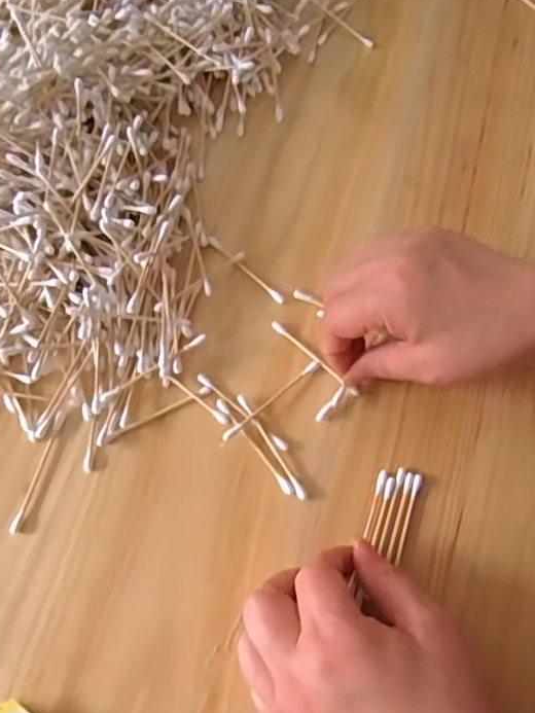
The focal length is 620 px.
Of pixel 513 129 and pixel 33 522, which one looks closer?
pixel 33 522

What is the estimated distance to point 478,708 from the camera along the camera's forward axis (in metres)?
0.239

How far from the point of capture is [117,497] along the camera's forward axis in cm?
35.9

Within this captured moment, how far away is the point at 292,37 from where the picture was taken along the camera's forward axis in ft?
1.559

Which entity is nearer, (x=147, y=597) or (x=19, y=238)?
(x=147, y=597)

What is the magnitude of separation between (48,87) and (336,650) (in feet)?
1.246

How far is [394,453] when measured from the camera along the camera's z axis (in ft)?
1.145

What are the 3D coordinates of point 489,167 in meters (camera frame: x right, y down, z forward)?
(0.158, -0.134, 0.430)

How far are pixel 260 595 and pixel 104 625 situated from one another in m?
0.098

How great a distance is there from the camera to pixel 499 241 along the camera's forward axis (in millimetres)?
399

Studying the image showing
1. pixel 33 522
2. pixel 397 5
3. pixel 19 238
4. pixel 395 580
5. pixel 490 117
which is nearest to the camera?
pixel 395 580

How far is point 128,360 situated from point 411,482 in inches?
7.18

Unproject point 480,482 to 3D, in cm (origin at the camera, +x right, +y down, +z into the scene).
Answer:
(11.8, 6.9, 33.6)

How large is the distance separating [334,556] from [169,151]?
296 mm

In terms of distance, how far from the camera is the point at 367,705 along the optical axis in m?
0.240

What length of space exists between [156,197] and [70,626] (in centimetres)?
26.5

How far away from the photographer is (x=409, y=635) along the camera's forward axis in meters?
0.255

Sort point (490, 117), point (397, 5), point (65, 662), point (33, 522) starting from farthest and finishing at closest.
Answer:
1. point (397, 5)
2. point (490, 117)
3. point (33, 522)
4. point (65, 662)

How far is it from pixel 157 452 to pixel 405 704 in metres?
0.191

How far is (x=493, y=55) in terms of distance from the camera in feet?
1.563

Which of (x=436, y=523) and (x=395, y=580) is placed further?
(x=436, y=523)

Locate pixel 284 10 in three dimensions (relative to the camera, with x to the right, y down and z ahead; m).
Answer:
(0.015, -0.290, 0.523)

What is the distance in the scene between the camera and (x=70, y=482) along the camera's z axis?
0.366m
